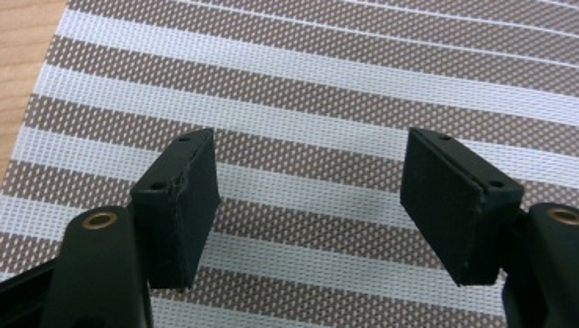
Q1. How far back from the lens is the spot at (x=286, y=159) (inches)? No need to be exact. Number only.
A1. 5

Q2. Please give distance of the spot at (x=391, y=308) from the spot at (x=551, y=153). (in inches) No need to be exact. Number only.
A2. 4

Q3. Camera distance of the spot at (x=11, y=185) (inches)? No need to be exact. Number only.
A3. 5

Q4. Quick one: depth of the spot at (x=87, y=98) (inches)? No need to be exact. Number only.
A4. 5

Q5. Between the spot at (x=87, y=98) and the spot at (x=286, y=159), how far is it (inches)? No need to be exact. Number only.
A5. 3

